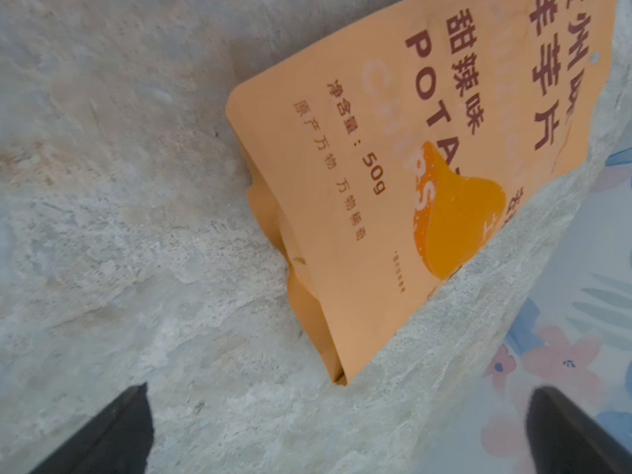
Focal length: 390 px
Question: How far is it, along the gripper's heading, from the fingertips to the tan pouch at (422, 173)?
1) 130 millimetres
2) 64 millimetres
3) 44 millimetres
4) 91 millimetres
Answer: 4

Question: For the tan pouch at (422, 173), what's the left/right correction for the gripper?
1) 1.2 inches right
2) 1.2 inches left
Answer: 1

